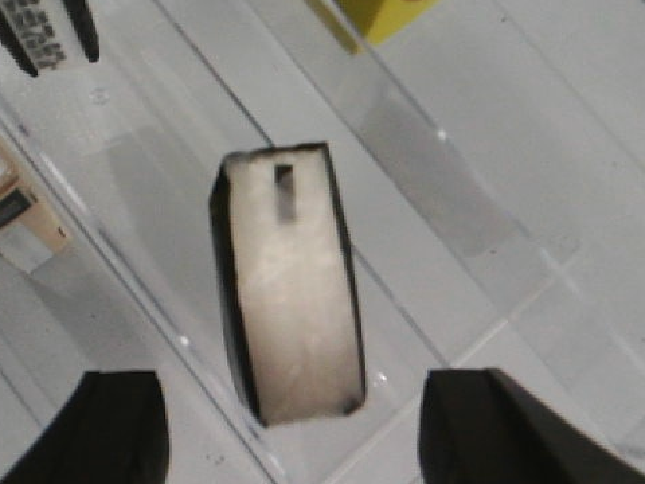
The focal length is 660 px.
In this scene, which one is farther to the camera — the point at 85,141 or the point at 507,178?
the point at 507,178

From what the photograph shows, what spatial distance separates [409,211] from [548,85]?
0.10m

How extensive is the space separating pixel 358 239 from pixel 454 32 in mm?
115

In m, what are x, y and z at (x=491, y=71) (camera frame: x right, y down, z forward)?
(0.081, -0.082, 0.326)

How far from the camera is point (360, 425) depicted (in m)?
0.28

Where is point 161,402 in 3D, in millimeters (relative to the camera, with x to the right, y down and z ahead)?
(-28, 28, 115)

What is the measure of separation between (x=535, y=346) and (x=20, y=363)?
21.5 cm

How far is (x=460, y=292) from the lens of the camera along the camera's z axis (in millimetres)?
299

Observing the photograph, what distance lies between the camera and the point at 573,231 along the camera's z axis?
31.7 cm

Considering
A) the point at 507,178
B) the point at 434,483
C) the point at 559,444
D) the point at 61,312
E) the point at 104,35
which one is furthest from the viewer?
the point at 507,178

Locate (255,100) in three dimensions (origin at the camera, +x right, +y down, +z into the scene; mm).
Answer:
(-30, -64, 297)

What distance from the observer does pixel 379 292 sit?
29.1 cm

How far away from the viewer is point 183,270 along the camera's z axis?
275 millimetres

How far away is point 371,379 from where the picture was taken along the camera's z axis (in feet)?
0.93

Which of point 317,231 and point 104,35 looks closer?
point 317,231

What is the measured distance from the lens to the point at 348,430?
0.28 metres

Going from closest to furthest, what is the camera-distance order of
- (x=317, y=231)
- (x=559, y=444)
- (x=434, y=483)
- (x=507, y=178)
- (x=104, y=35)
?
(x=559, y=444) → (x=434, y=483) → (x=317, y=231) → (x=104, y=35) → (x=507, y=178)

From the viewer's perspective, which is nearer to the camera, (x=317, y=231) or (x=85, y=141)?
(x=317, y=231)

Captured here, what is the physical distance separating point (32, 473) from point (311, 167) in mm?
76

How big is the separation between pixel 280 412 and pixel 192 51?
0.21 meters

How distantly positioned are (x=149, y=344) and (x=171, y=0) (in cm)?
15.5

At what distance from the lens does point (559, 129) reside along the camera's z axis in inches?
12.86

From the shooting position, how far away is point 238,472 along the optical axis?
0.26 m
